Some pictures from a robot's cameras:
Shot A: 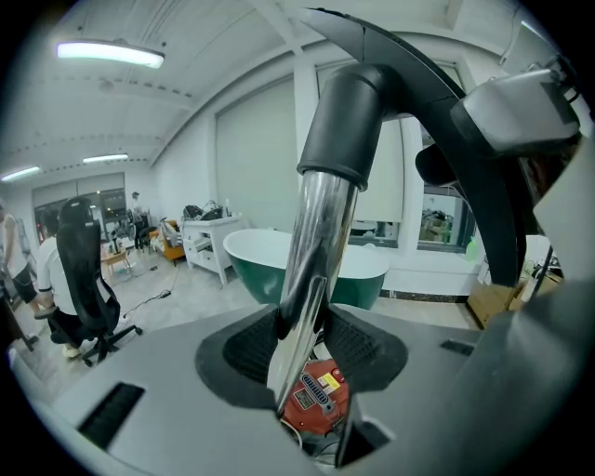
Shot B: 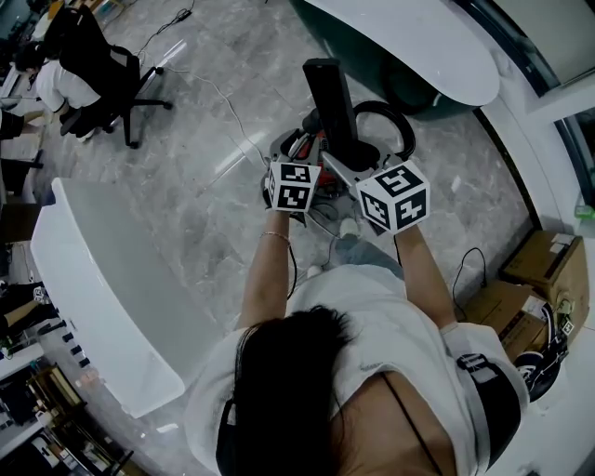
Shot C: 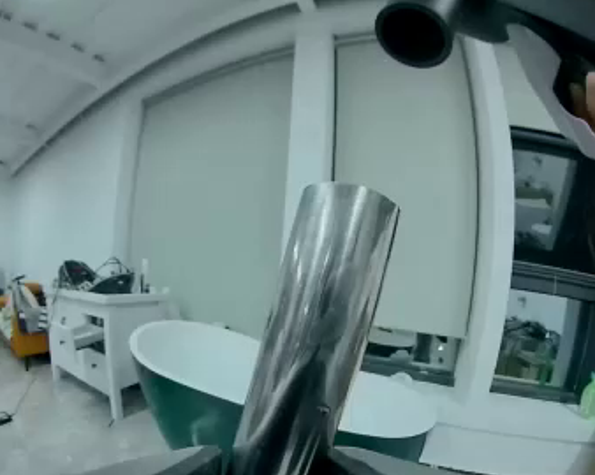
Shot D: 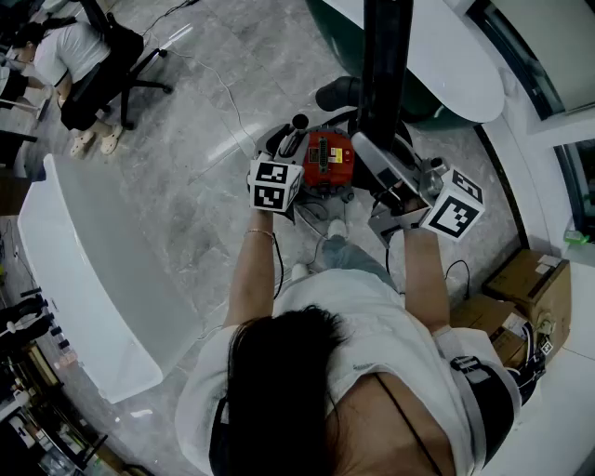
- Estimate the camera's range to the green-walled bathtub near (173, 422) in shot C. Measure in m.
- 0.68 m
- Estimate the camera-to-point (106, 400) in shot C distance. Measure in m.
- 1.30 m
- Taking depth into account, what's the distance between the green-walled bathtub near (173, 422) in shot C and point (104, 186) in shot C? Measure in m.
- 2.25 m
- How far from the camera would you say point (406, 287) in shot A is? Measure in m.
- 1.11 m
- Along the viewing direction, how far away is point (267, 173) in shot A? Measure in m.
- 1.62 m
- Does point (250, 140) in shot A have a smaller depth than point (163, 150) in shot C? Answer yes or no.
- Yes
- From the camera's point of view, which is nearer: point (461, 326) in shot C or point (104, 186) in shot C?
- Point (461, 326) in shot C
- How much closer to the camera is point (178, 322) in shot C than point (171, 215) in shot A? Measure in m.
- 1.60 m
